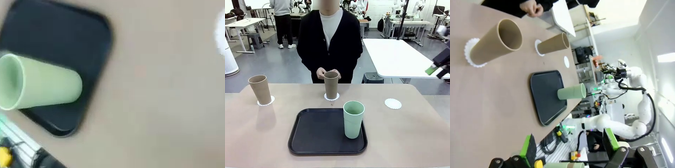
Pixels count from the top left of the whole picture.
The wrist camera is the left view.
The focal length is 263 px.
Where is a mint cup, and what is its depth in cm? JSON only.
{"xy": [36, 81], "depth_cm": 37.6}
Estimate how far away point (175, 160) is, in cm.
43.2
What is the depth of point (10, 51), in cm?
58.9
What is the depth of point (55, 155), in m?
0.541
